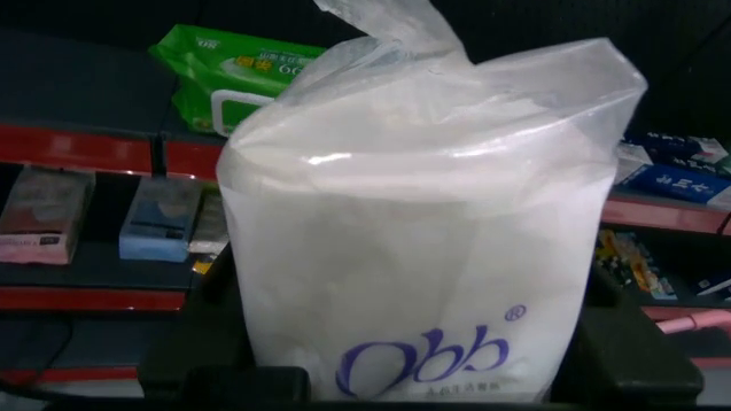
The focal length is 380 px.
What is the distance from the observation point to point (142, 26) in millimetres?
512

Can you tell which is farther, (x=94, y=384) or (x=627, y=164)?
(x=94, y=384)

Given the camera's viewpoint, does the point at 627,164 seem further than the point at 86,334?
No

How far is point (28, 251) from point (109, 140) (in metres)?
0.451

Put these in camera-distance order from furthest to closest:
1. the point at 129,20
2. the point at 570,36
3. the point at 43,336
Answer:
the point at 43,336, the point at 570,36, the point at 129,20

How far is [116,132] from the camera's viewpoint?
395 mm

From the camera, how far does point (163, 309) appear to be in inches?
28.48

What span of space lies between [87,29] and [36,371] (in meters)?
0.857

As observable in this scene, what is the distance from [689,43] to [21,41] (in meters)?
1.080

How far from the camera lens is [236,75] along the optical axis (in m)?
0.344

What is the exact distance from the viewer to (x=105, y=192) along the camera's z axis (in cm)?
77.7

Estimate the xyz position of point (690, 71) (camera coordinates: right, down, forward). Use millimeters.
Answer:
(678, -280, 791)

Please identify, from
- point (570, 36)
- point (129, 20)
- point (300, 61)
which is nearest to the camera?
point (300, 61)

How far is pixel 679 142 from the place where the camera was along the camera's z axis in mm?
610

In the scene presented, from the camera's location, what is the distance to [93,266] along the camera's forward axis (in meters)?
0.700

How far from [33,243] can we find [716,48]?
1332mm

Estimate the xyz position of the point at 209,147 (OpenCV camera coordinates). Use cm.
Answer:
(-17.1, -6.3, 41.2)

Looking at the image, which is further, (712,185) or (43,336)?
(43,336)

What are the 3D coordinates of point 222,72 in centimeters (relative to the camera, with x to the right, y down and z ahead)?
(-13.0, -12.0, 34.1)

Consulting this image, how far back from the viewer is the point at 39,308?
0.677 m

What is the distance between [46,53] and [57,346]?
816mm

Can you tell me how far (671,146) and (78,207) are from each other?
3.430 feet

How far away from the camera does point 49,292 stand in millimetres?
669
